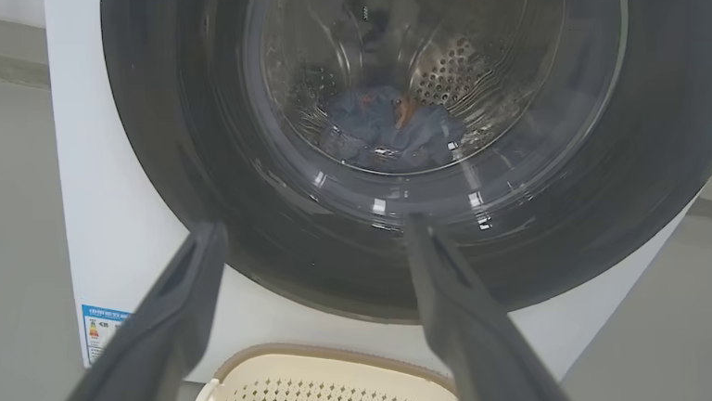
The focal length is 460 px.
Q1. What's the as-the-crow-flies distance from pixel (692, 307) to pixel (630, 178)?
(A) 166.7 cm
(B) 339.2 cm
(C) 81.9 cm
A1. (C)

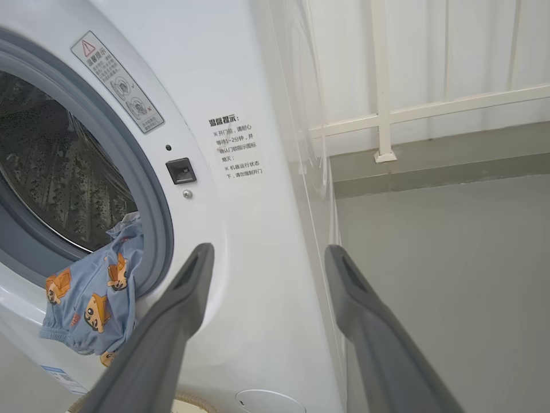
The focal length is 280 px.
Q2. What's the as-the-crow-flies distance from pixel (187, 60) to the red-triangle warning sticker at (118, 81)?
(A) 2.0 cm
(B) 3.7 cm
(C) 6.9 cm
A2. (C)

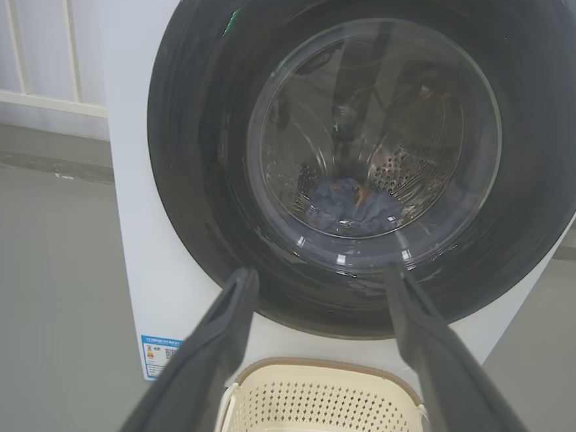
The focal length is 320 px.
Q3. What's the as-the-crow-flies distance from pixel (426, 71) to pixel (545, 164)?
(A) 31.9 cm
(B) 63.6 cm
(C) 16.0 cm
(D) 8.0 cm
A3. (C)

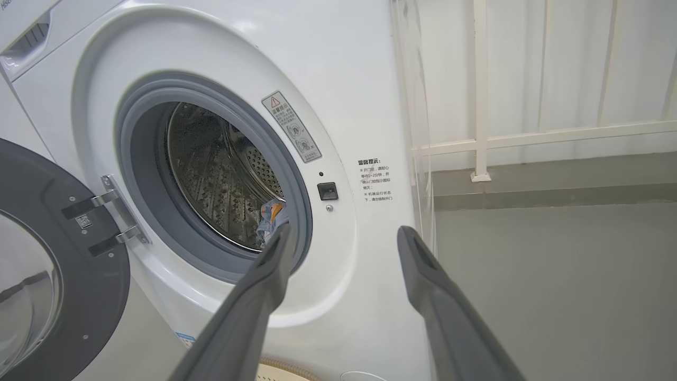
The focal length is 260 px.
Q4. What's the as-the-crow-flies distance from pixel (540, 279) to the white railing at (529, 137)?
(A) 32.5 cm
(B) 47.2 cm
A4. (B)

